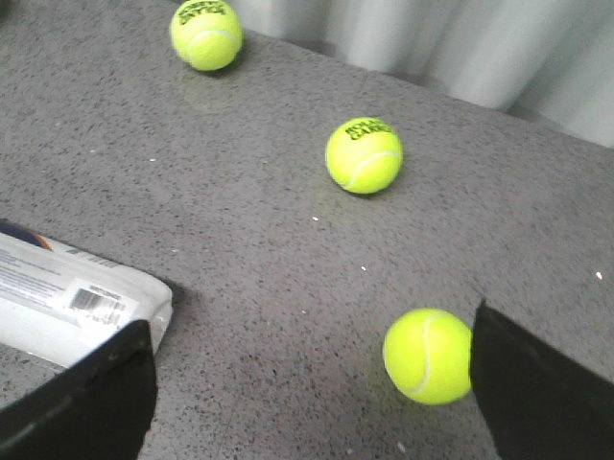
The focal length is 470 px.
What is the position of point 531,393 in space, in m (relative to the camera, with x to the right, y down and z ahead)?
(0.042, 0.032, 0.088)

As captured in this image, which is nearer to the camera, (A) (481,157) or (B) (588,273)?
(B) (588,273)

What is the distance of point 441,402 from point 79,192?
335mm

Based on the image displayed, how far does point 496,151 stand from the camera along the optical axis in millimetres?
490

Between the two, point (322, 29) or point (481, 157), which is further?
point (322, 29)

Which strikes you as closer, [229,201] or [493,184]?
[229,201]

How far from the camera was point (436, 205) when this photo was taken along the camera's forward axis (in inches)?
17.66

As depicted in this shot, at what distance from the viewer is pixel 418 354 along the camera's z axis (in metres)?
0.319

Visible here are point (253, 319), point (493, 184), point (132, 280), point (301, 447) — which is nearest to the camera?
point (132, 280)

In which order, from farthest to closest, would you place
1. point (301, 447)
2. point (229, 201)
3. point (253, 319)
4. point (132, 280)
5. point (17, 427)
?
point (229, 201) → point (253, 319) → point (301, 447) → point (132, 280) → point (17, 427)

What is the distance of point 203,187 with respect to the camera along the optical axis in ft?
1.396

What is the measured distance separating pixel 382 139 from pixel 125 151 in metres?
0.232

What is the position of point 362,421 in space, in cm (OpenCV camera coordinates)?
(4.3, 14.8, 34.7)

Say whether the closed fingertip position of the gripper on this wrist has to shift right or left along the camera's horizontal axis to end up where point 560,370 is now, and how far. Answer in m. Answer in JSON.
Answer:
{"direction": "right", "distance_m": 0.042}

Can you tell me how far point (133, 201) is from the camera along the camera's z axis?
410mm

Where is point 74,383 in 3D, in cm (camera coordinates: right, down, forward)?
(-4.0, 2.9, 8.4)

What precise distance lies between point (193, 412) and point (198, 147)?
233mm

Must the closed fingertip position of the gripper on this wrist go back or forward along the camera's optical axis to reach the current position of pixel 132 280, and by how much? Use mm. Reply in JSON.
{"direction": "forward", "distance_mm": 193}

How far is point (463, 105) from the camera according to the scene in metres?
0.516

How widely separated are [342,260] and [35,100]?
32.6 cm

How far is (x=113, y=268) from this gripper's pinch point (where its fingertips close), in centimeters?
23.4

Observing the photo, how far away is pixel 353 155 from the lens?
39.4 centimetres

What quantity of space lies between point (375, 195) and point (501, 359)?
0.350 meters

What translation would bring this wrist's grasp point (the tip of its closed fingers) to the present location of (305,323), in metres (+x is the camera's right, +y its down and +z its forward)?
(-0.002, 0.052, 0.260)

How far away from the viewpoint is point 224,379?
0.349 meters

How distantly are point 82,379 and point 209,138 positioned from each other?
38.6cm

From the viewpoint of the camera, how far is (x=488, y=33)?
1.517ft
